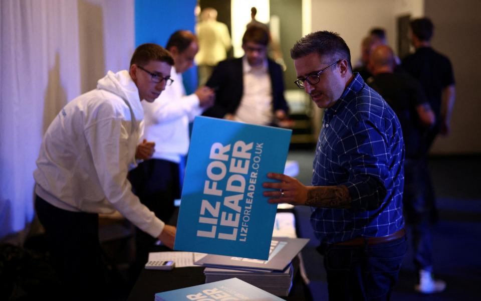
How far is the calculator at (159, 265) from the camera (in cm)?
178.0
